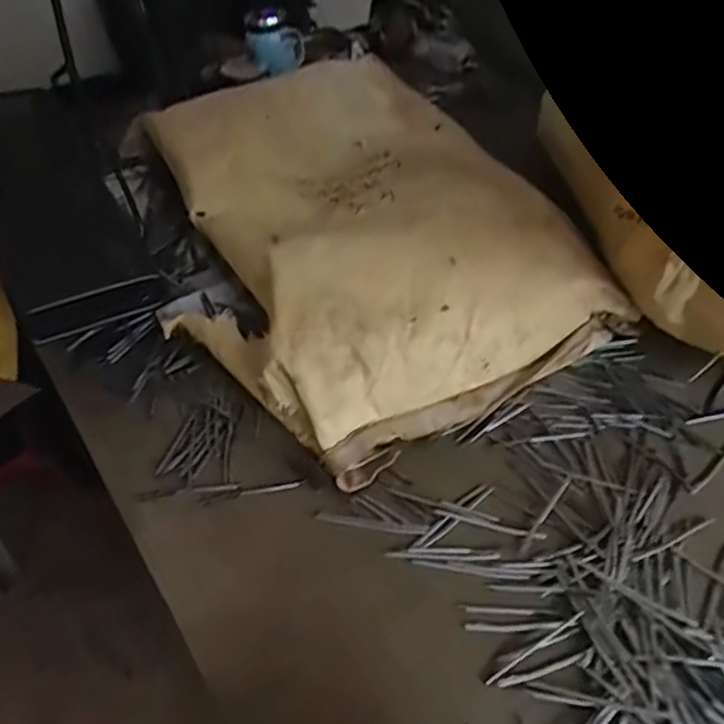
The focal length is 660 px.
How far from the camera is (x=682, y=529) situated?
622 mm

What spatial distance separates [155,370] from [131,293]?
89 millimetres

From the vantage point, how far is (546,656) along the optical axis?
21.04 inches

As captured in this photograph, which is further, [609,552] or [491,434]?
[491,434]

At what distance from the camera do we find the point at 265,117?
3.202ft

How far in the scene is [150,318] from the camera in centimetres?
77.2

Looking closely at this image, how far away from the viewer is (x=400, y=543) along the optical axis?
0.61m

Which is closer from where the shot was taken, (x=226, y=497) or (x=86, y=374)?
(x=226, y=497)

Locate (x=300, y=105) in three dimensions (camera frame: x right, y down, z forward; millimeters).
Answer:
(-101, -421, 1073)

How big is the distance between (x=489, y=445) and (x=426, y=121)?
0.57 metres

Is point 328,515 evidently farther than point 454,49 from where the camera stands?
No

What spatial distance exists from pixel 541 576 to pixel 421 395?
207 millimetres

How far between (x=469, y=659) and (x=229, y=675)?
20.0 cm

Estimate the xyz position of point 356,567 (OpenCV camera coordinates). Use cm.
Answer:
(-0.5, 18.4, 58.5)

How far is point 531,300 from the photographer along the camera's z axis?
2.326 ft

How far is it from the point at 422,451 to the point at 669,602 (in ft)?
0.86

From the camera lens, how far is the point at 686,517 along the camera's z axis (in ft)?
2.07

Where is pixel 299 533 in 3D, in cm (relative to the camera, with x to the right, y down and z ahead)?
(-5.9, 15.9, 60.9)

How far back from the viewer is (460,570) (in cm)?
59.2

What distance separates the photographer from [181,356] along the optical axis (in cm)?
75.4

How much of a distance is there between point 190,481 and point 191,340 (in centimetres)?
18.6

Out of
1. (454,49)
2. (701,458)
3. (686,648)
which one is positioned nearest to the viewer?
(686,648)

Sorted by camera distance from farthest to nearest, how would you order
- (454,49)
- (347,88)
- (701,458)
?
(454,49)
(347,88)
(701,458)
